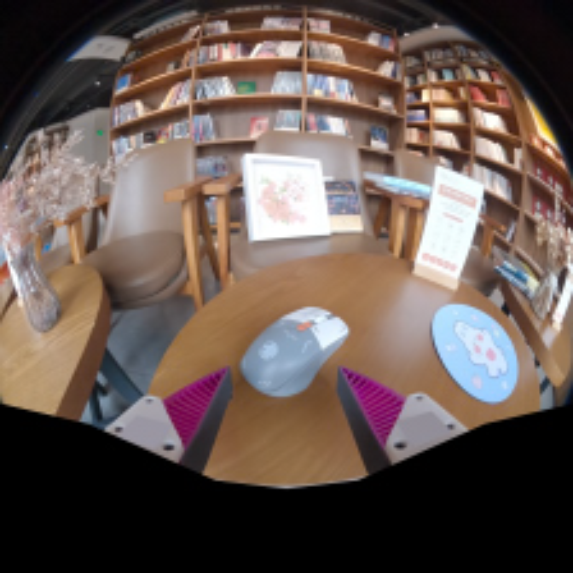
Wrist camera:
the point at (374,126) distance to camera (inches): 57
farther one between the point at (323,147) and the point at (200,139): point at (200,139)
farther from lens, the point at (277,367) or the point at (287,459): point at (277,367)
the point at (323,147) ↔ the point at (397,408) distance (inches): 38
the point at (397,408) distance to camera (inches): 3
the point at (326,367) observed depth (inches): 9
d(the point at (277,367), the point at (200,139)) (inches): 72
